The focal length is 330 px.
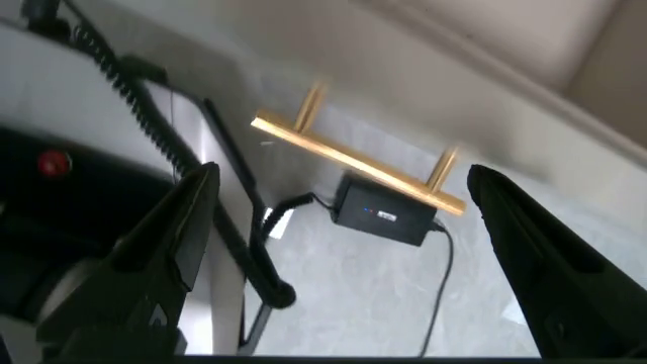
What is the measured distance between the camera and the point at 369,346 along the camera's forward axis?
97.0 centimetres

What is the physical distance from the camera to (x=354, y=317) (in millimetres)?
915

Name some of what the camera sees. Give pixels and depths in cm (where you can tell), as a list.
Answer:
- gold bar handle [302, 141]
- small black box [389, 210]: 74.7 cm

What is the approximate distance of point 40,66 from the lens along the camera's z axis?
1.152ft

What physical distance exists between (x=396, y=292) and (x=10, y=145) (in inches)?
32.78

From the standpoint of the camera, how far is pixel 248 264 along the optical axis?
1.546ft

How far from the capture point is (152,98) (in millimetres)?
372

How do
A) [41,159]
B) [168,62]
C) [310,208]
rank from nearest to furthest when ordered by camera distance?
[41,159] → [168,62] → [310,208]

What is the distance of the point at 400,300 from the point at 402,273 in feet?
0.311

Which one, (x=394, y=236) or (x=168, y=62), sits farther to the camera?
(x=394, y=236)

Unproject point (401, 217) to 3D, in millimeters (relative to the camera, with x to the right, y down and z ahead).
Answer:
(180, 81, 761)

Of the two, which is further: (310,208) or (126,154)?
(310,208)

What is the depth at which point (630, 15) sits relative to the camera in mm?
263

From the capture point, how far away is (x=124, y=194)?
1.386 ft

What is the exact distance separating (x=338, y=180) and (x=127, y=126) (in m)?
0.439

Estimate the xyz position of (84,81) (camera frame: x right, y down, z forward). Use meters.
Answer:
(-0.264, -0.112, 0.360)

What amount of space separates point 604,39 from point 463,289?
0.771 meters

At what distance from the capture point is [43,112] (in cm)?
37.3
